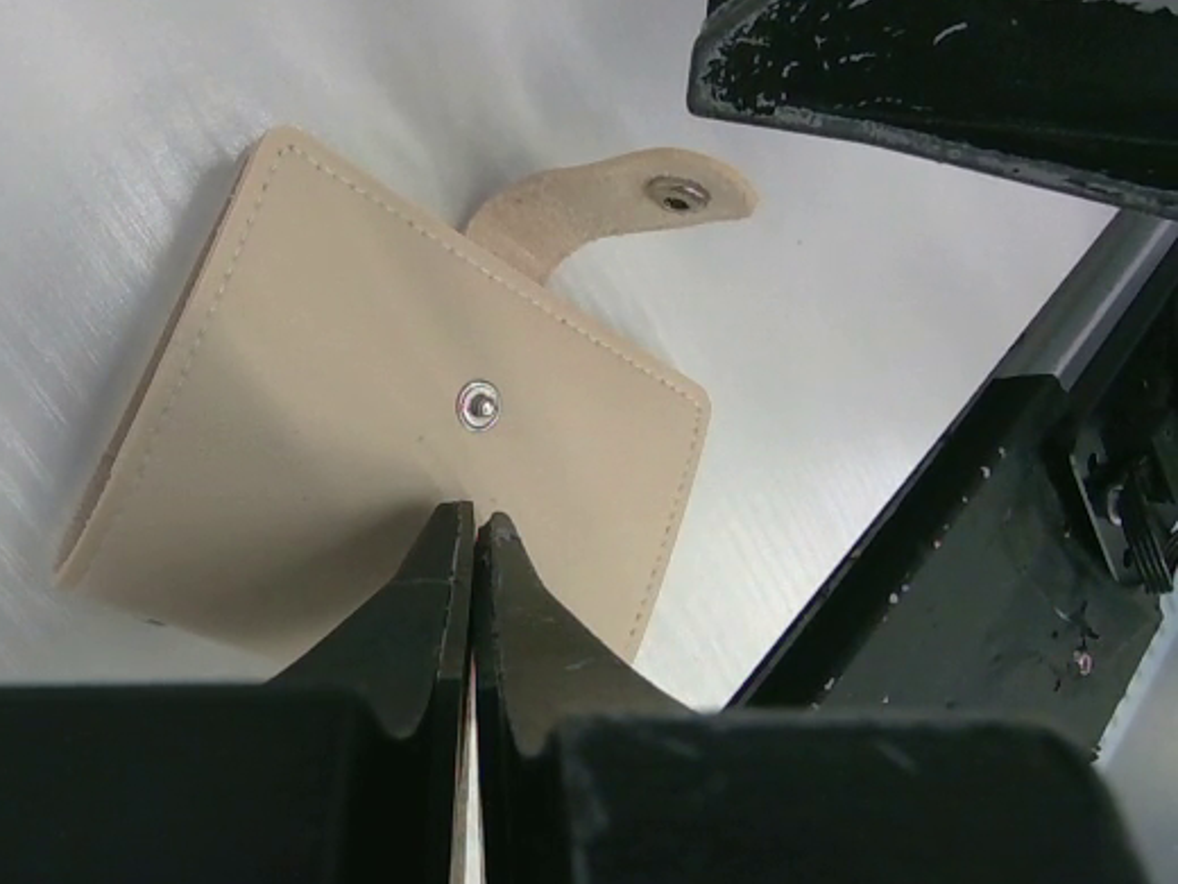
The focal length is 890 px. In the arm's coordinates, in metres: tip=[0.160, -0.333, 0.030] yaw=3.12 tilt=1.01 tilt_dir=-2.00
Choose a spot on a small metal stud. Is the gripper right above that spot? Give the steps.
Small metal stud: at (474, 406)
Going straight down, the gripper lands at: (418, 525)
Offset right in the image ≈ 0.003 m
Offset up in the image ≈ 0.022 m
Image right, in the arm's axes = (cos(yaw), sin(yaw)) = (cos(3.12), sin(3.12)) = (-1.000, 0.022)
Image up, in the arm's axes = (-sin(yaw), cos(yaw)) = (-0.022, -1.000)
Move = offset right × image right + offset up × image up = 0.003 × (-1.000, 0.022) + 0.022 × (-0.022, -1.000) = (-0.003, -0.022) m
Goal = tip + move = (0.160, -0.333) + (-0.003, -0.022) = (0.157, -0.355) m
Distance to move = √((-0.003)² + (-0.022)²) = 0.022 m
Lined up (within 0.02 m)? 0.022 ≥ 0.02, so no
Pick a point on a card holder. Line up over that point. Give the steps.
Card holder: at (340, 420)
Going straight down, the gripper lands at: (418, 525)
Offset right in the image ≈ -0.022 m
Offset up in the image ≈ 0.020 m
Image right, in the arm's axes = (cos(yaw), sin(yaw)) = (cos(3.12), sin(3.12)) = (-1.000, 0.022)
Image up, in the arm's axes = (-sin(yaw), cos(yaw)) = (-0.022, -1.000)
Move = offset right × image right + offset up × image up = -0.022 × (-1.000, 0.022) + 0.020 × (-0.022, -1.000) = (0.022, -0.020) m
Goal = tip + move = (0.160, -0.333) + (0.022, -0.020) = (0.182, -0.353) m
Distance to move = √(0.022² + (-0.020)²) = 0.030 m
Already lined up (within 0.02 m)? 0.030 ≥ 0.02, so no
